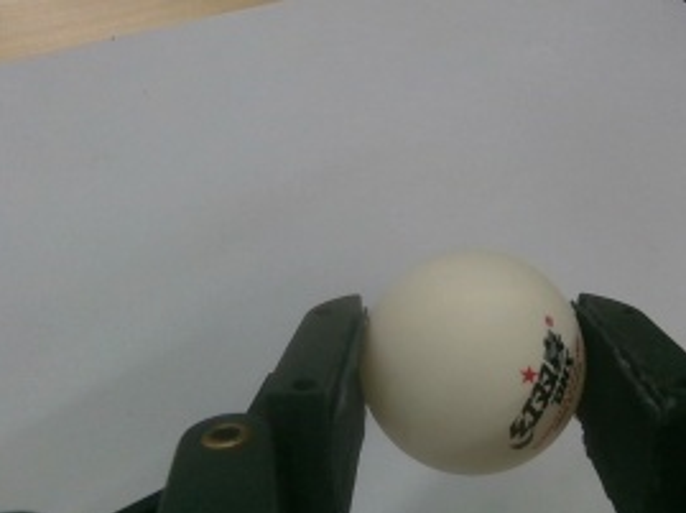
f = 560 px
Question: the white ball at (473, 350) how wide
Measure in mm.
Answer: 32 millimeters

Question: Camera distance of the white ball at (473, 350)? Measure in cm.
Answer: 7.1 centimeters

